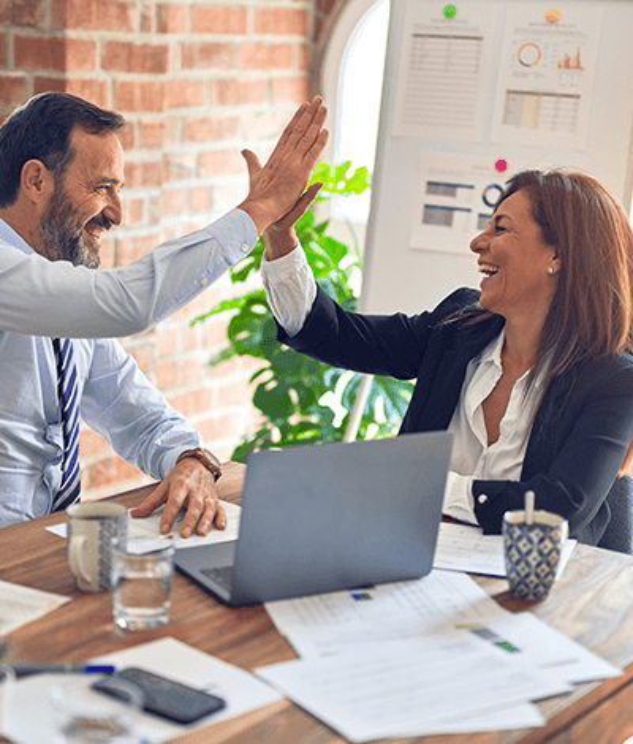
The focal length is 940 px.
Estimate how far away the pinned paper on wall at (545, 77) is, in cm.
235.7
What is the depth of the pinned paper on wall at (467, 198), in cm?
248.2
